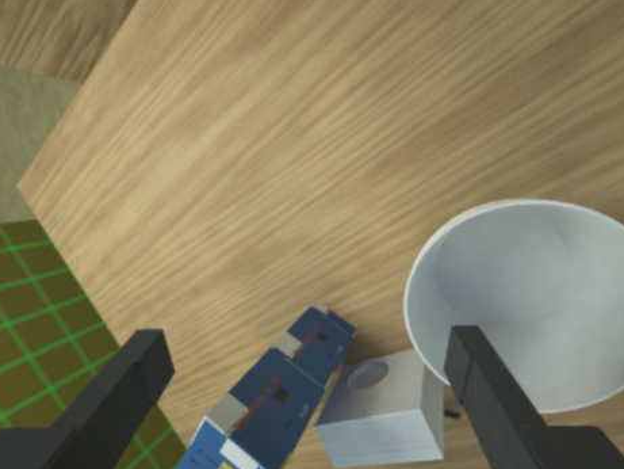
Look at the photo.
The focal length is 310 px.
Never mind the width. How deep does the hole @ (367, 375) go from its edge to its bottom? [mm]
5
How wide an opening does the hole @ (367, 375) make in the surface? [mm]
34
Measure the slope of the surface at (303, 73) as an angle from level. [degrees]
0
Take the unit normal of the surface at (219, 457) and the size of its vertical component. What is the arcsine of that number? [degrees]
90
